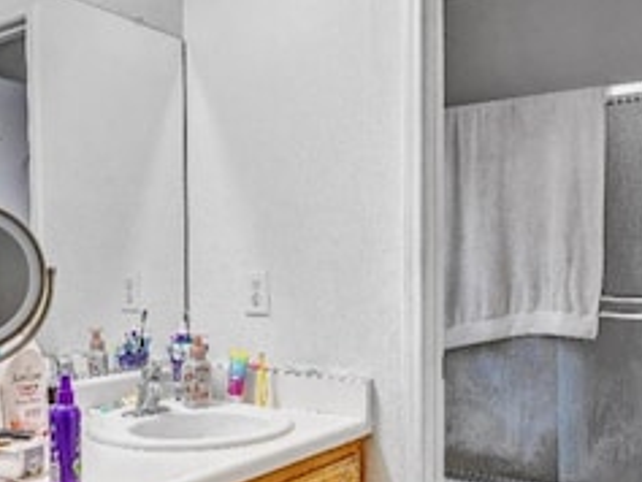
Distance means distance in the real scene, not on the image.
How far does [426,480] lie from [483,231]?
1566mm

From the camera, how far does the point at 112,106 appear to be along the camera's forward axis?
2042mm

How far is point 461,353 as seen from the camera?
3.39 meters

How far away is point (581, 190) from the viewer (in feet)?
10.4

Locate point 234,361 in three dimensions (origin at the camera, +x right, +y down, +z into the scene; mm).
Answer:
(-234, 314, 2061)

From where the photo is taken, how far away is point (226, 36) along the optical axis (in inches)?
86.3

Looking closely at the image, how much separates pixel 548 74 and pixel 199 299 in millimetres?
1993

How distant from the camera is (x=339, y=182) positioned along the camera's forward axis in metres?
2.01

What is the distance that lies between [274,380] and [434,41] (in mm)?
906

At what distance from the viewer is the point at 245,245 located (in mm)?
2142

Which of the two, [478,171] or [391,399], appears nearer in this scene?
[391,399]

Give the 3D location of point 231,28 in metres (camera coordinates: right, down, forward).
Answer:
(-0.25, -0.58, 2.18)

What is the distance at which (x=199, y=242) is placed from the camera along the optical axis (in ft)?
7.28

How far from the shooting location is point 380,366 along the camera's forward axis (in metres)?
1.95

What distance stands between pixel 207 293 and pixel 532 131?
1.64 meters

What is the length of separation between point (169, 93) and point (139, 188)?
0.30 metres

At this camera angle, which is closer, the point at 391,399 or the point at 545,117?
the point at 391,399

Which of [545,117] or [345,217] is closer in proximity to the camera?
[345,217]

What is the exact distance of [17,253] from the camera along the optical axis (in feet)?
4.07

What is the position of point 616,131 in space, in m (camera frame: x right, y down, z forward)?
(1.05, -0.40, 3.18)

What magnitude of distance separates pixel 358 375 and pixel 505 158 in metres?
1.61
